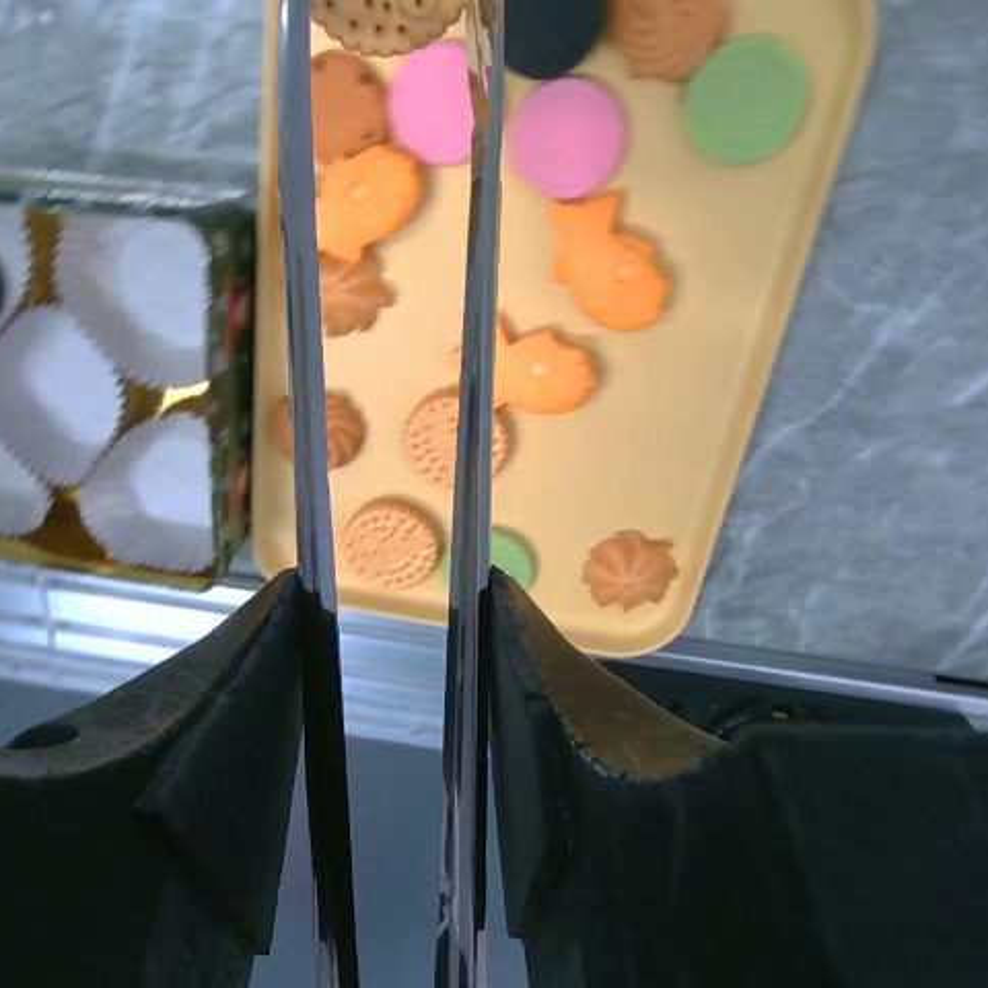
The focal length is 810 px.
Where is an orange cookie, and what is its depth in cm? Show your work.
Pixel: (371, 194)
Endpoints: (337, 162), (390, 235)
Apparent size = √((390 − 337)² + (235 − 162)²) = 90 px
True size ≈ 3.5 cm
Depth = focal length × true size ÷ apparent size = 810 × 3.5 ÷ 90 = 31.5 cm
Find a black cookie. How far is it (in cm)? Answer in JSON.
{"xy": [554, 36], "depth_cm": 29.4}
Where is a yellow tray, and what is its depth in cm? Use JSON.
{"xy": [645, 457], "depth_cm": 37.2}
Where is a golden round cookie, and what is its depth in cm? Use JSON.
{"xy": [431, 427], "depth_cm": 37.0}
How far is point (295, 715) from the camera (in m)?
0.128
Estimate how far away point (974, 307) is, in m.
0.328
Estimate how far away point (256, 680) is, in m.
0.102
